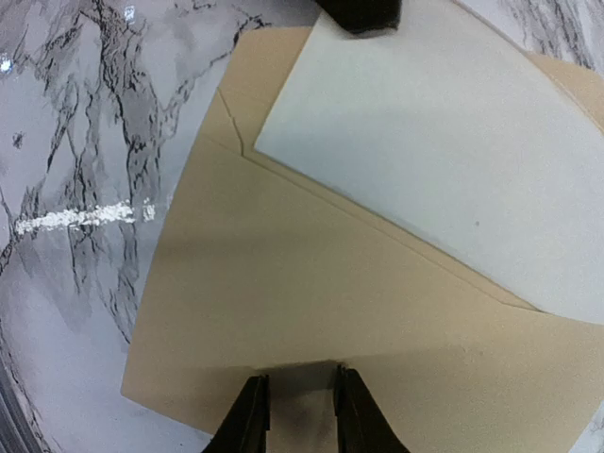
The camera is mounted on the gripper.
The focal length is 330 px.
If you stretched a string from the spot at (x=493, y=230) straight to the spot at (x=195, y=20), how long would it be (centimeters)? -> Looks like 11.5 centimeters.
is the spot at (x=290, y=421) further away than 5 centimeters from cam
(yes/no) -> yes
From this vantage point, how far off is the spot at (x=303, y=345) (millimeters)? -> Maybe 94 millimeters.
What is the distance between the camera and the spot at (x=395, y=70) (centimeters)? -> I'd say 8.6 centimeters.
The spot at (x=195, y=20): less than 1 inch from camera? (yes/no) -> no
